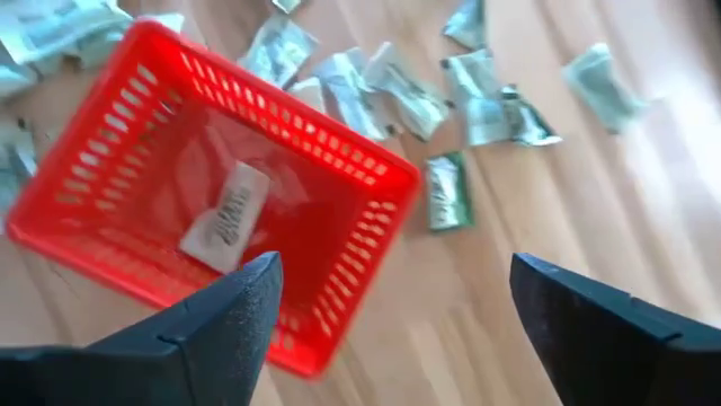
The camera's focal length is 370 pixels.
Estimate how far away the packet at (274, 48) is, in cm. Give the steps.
Actual size ≈ 3.2 cm
Opposite edges: (256, 35), (299, 66)
Apparent size = sqrt((299 - 256)^2 + (66 - 35)^2) = 53 px
Distance = focal length * actual size / apparent size = 370 * 3.2 / 53 = 22.3 cm
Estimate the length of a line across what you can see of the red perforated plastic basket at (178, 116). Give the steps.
Actual size ≈ 15.3 cm
Opposite edges: (70, 123), (371, 280)
Apparent size = sqrt((371 - 70)^2 + (280 - 123)^2) = 339 px
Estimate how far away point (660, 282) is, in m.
0.263
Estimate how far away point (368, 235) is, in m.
0.199
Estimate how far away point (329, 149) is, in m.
0.201
